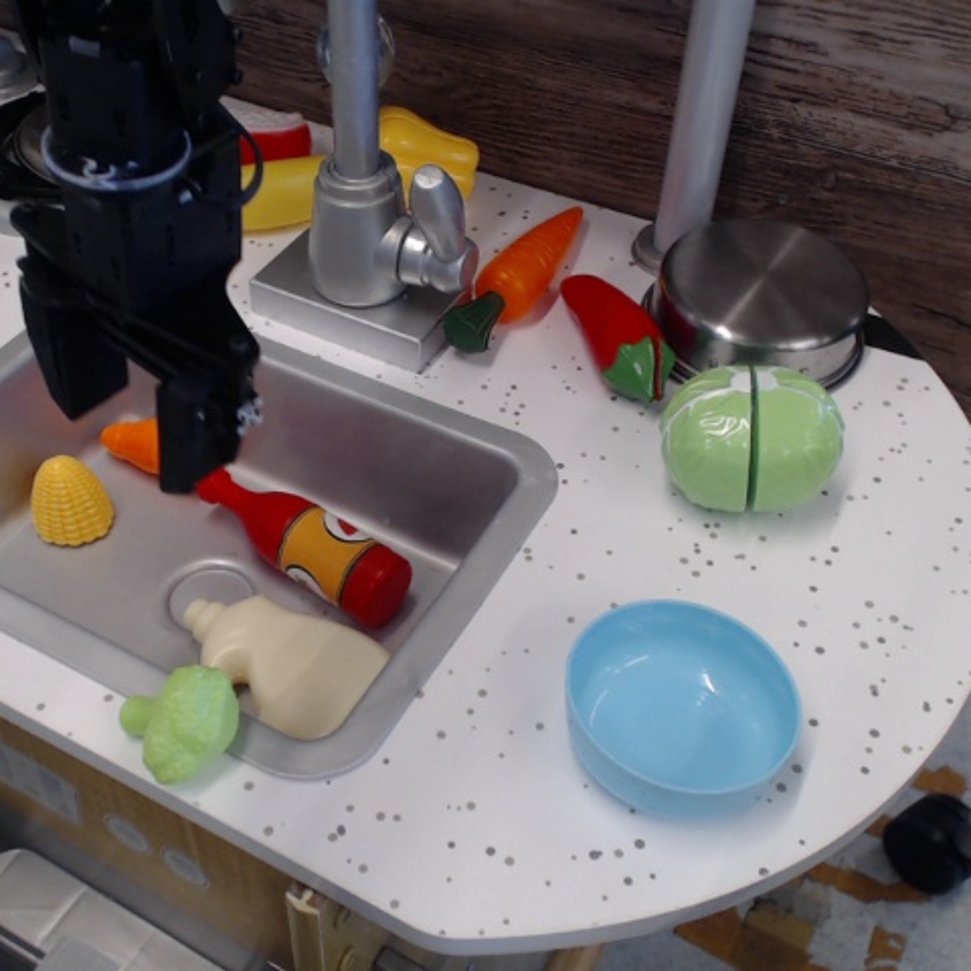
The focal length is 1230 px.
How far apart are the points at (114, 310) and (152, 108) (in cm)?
6.6
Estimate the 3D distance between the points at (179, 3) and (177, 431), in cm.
12.4
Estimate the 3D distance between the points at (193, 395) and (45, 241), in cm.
7.1
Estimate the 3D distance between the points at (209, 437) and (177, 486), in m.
0.019
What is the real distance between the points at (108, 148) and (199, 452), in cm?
9.4
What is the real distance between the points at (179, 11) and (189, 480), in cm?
14.4
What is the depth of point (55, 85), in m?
0.314
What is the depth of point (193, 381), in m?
0.359
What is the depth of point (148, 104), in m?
0.313
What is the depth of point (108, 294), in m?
0.358
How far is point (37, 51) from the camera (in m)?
0.317
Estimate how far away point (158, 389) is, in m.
0.361
